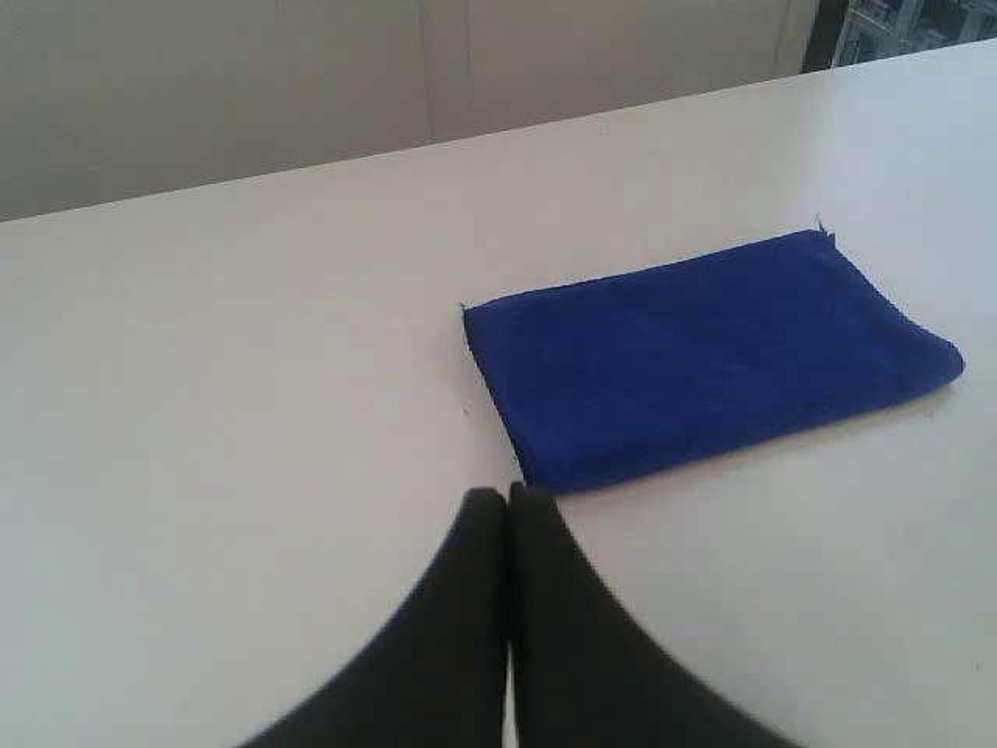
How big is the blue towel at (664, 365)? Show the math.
Real size ≈ 28.4 cm
Edges: (496, 405), (899, 310)
Size in the image = √((899 − 496)² + (405 − 310)²) = 414 px
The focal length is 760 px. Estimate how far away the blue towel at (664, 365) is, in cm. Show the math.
Depth = focal length × real size ÷ size in the image = 760 × 28.4 ÷ 414 = 52.1 cm
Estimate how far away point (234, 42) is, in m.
0.845
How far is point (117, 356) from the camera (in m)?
0.544
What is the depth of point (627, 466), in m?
0.445
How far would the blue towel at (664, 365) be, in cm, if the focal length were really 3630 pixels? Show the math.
Depth = focal length × real size ÷ size in the image = 3630 × 28.4 ÷ 414 = 249.0 cm
